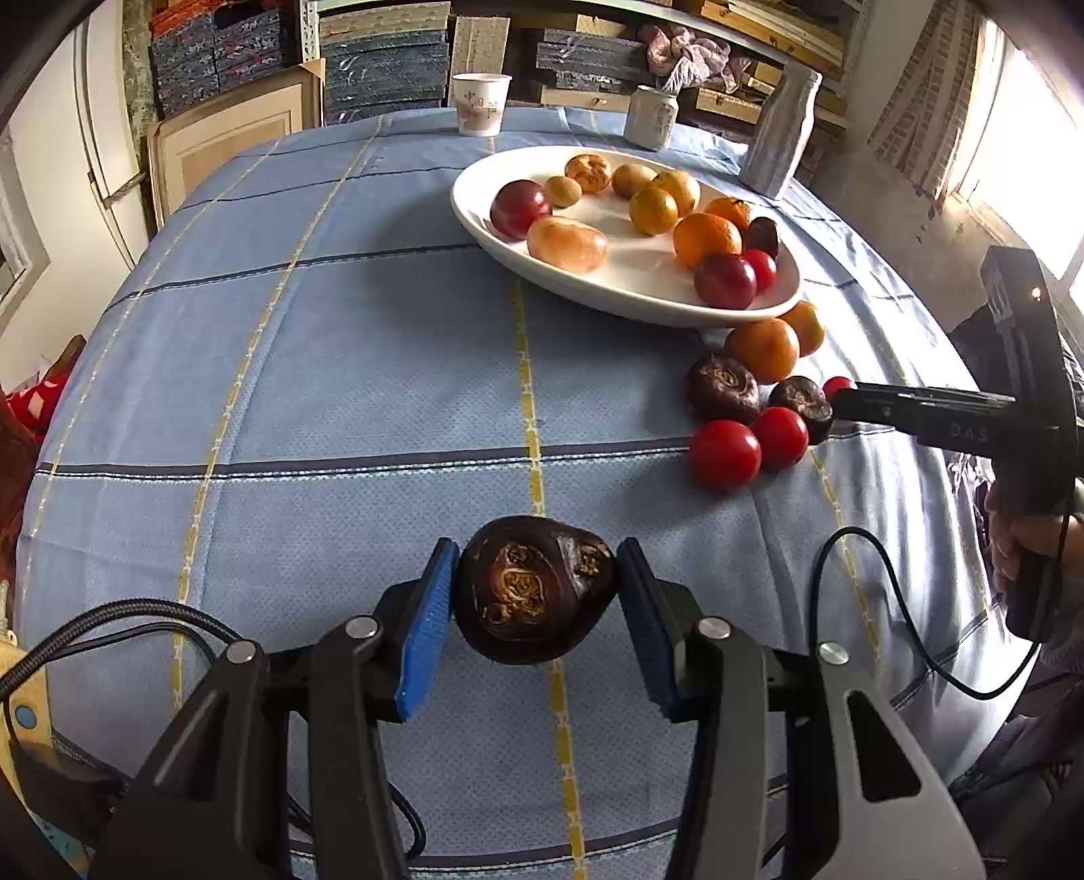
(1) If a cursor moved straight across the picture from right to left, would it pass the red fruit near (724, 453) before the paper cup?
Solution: Yes
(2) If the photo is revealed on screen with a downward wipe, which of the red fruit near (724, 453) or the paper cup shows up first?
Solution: The paper cup
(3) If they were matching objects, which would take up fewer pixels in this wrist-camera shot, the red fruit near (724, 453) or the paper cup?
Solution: The paper cup
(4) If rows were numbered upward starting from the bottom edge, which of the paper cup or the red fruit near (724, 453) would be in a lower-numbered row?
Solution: The red fruit
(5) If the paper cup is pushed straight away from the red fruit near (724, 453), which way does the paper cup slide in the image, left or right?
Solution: Left
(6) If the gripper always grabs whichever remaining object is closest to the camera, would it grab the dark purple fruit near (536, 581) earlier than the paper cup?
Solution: Yes
